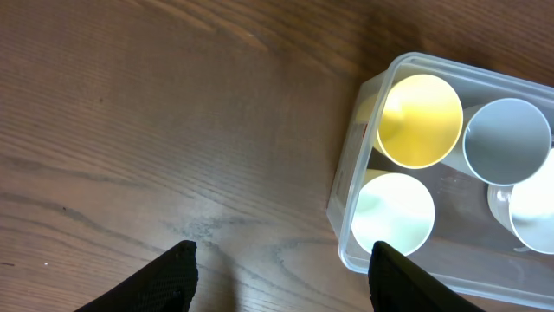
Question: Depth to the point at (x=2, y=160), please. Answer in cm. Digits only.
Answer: 29.7

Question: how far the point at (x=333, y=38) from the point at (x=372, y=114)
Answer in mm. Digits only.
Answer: 130

